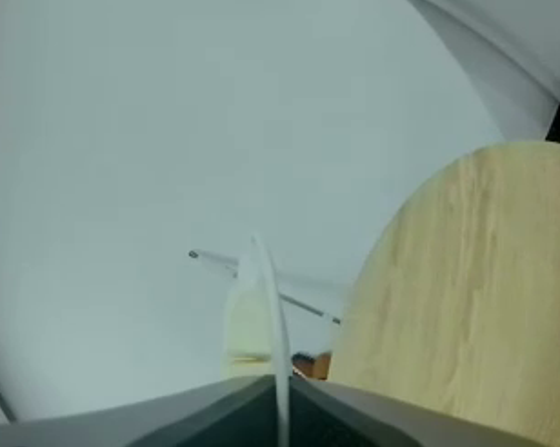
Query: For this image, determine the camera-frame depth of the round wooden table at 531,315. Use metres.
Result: approx. 0.173 m
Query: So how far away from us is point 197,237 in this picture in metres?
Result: approx. 0.916 m
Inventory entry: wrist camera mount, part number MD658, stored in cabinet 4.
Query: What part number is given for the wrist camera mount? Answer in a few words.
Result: MD658
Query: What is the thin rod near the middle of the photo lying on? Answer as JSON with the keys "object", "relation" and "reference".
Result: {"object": "thin rod", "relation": "on", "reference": "pale surface"}
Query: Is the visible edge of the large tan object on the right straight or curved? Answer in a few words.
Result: Curved
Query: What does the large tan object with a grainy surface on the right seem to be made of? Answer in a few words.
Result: Wood
